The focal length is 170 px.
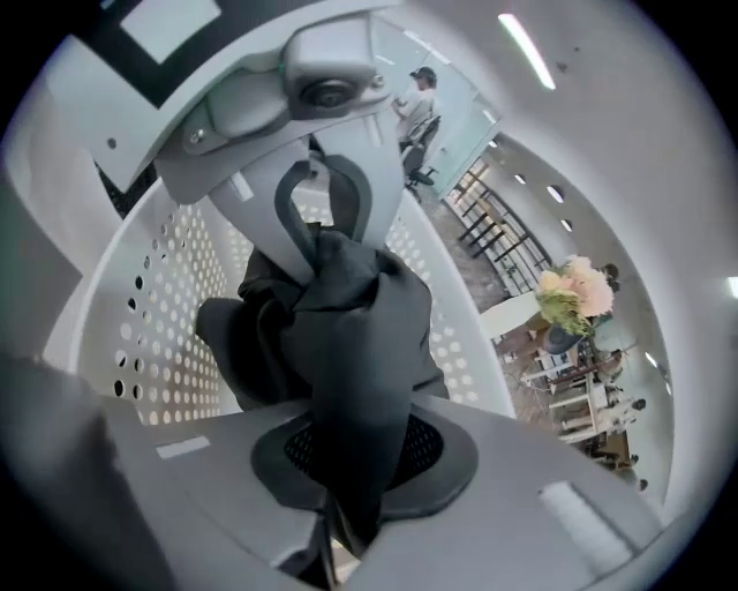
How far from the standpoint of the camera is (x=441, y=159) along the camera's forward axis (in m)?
2.868
